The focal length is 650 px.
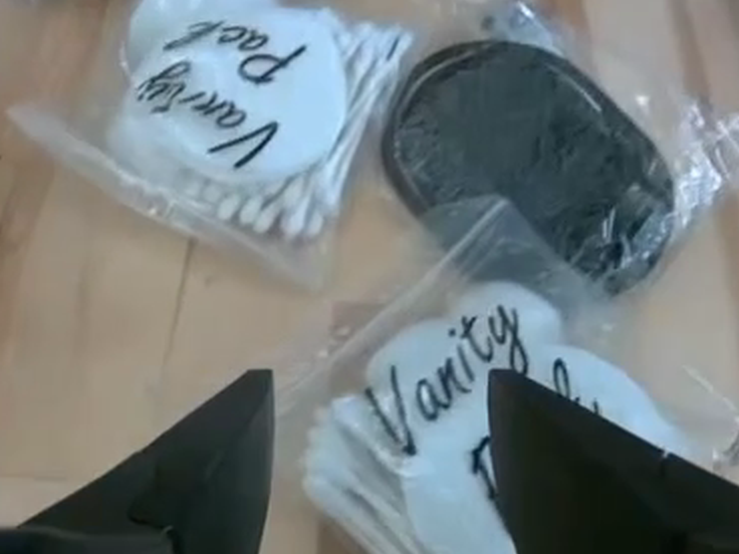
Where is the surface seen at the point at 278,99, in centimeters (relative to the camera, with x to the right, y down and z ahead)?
(-2.6, -5.1, 18.4)

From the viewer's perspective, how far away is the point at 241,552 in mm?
79

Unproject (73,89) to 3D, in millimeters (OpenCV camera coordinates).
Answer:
(-96, -61, 204)

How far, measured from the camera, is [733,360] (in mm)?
195

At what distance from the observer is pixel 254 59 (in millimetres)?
187

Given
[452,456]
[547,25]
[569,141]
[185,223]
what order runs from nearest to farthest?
[452,456] < [185,223] < [569,141] < [547,25]

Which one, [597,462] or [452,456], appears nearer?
[597,462]

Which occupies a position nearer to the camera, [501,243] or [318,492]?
[318,492]

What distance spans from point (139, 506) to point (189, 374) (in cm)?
11.2

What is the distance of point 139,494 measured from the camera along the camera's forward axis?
62mm

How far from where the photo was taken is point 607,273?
0.629ft

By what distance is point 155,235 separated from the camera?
18.5cm

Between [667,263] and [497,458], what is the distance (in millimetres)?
130

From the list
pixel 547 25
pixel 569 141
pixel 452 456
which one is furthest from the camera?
pixel 547 25

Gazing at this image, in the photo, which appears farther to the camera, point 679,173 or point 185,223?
point 679,173

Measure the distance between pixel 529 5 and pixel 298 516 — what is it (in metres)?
0.206

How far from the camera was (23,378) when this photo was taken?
16.0 cm

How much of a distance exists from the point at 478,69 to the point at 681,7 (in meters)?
0.111

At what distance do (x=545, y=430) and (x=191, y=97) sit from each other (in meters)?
0.137

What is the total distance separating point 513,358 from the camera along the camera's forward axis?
15.8 cm

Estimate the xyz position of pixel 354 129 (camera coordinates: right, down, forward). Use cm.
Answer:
(-0.5, -4.4, 19.4)

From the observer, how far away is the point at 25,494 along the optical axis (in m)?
0.148

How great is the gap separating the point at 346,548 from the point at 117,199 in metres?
0.116
